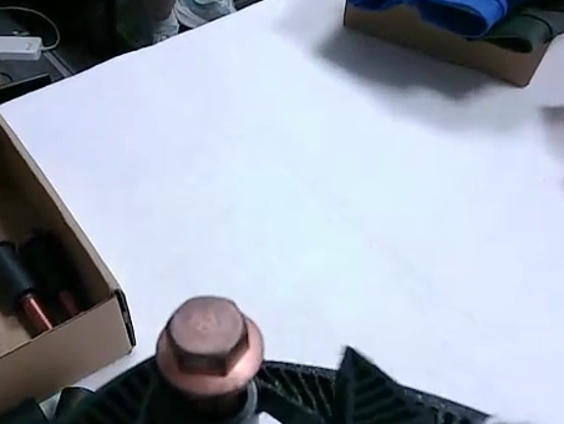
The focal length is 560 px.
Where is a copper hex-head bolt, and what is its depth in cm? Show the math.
Location: (208, 343)
Endpoints: (173, 314), (246, 387)
Span in the image = sqrt((246 - 173)^2 + (387 - 314)^2) = 103 px
Actual span ≈ 2.1 cm
Depth = focal length * actual span / span in the image = 560 * 2.1 / 103 = 11.4 cm
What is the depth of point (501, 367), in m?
0.282
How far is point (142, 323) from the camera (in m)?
0.299
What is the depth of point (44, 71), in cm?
162.3
